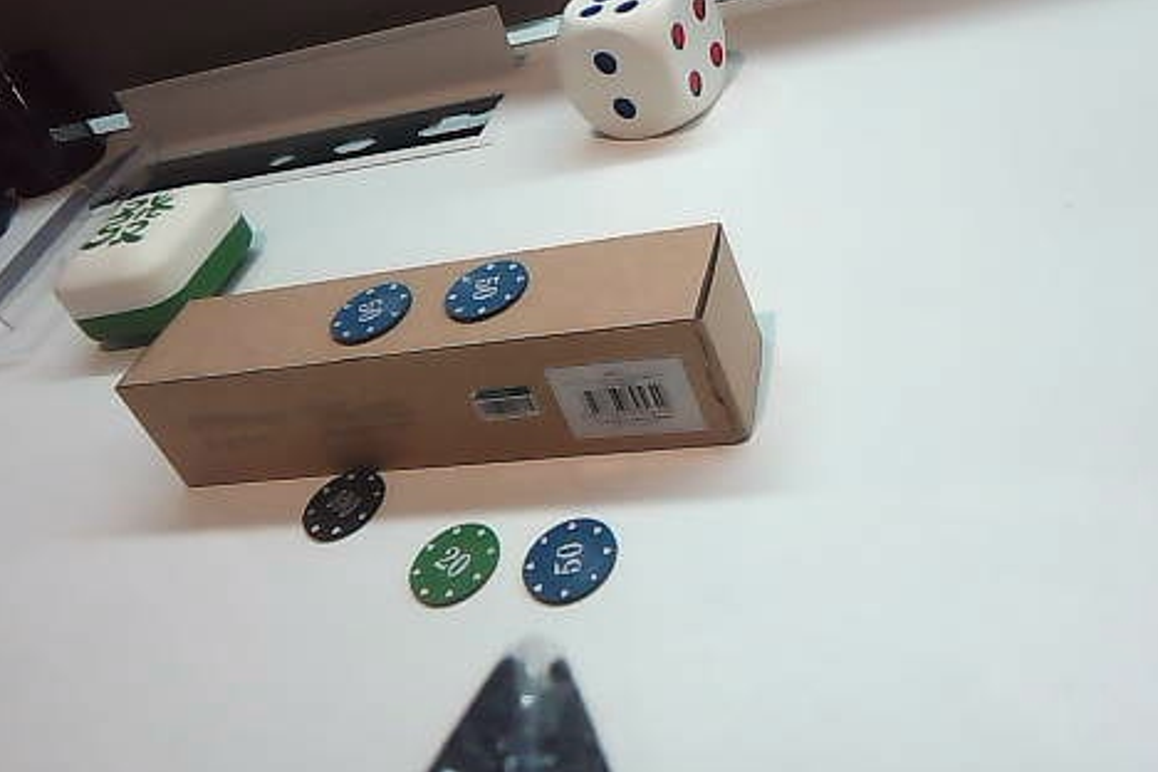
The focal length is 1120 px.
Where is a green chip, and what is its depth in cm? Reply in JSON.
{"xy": [456, 562], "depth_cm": 46.0}
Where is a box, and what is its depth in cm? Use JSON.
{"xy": [627, 350], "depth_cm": 44.7}
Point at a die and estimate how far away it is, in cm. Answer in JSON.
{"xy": [642, 43], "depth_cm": 66.1}
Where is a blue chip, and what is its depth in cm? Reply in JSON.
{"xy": [570, 560], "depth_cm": 43.9}
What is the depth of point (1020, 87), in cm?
61.2
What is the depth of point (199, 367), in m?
0.523
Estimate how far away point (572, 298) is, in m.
0.468
